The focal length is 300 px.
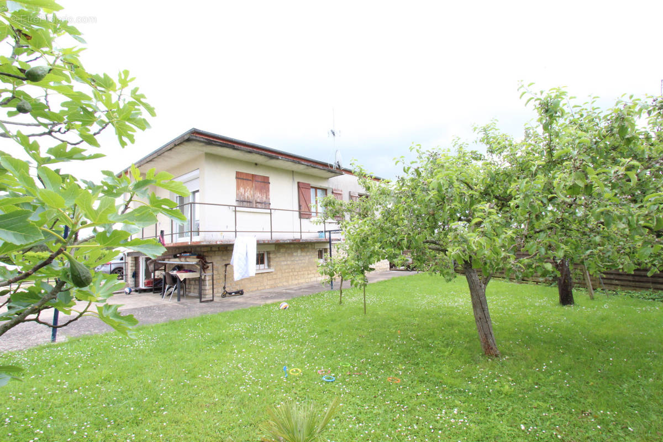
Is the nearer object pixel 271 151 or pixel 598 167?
pixel 598 167

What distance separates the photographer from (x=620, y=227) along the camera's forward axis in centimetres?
247

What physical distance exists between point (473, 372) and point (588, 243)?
225 cm

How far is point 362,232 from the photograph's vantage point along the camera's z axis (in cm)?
482

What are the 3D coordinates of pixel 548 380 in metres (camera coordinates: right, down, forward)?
(2.82, 2.08, 3.94)

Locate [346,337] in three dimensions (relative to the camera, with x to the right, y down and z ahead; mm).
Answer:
(286, 2275, 5934)

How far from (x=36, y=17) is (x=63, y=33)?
0.91 ft

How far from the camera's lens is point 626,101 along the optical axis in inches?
114

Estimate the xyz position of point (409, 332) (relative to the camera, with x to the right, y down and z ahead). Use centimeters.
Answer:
(158, 226, 613)

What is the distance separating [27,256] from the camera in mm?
1017

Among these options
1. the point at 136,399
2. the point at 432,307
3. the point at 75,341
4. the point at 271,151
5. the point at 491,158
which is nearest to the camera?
the point at 136,399

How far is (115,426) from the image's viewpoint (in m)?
3.11

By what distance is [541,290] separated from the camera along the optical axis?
10633 mm

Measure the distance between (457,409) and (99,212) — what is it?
3.96 m

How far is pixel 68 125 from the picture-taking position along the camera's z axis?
3.68 feet

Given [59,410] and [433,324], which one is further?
[433,324]

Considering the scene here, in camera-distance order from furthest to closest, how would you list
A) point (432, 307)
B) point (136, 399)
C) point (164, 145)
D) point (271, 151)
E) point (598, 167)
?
point (271, 151) → point (164, 145) → point (432, 307) → point (136, 399) → point (598, 167)

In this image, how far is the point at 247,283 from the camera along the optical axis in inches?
468

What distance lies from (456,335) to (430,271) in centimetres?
165

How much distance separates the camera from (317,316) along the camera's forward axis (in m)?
7.47

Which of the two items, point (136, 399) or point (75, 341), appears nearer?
point (136, 399)

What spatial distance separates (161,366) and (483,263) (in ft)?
15.5

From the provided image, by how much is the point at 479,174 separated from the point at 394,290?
7.78 meters
